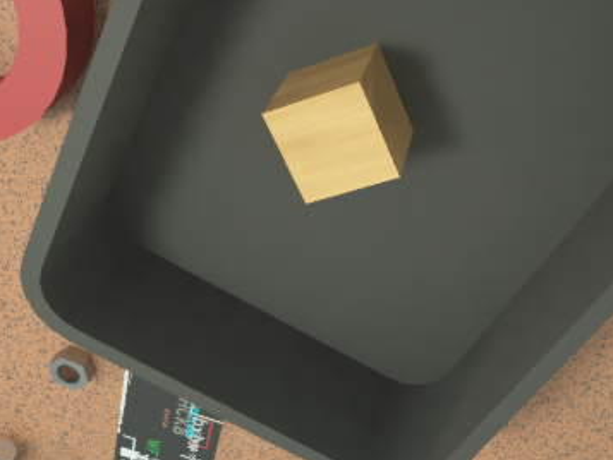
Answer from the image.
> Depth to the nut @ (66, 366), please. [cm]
44.9
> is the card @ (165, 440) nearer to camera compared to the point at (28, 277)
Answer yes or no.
no
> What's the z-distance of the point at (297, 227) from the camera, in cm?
37.0
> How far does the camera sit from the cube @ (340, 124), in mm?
298
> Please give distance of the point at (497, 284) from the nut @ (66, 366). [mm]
226
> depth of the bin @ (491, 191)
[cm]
33.9
